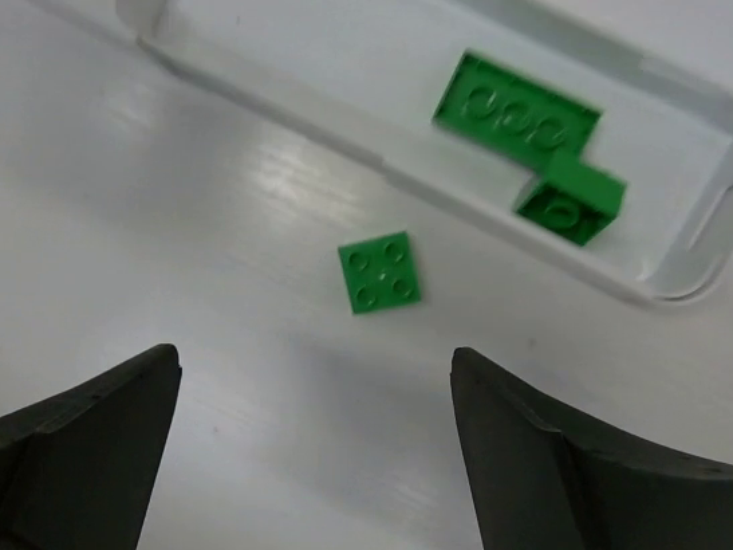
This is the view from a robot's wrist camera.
(1) If the small green plastic brick at pixel [379, 271] and the green lego at pixel [576, 200] were packed into a tray keeping their left-to-right order from the photo, which end would the small green plastic brick at pixel [379, 271] go in, right or left? Return JSON.
Solution: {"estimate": "left"}
(2) If this photo were flipped top to bottom, would the green lego at pixel [576, 200] appear to the left or right of the small green plastic brick at pixel [379, 271]? Return JSON.
Solution: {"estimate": "right"}
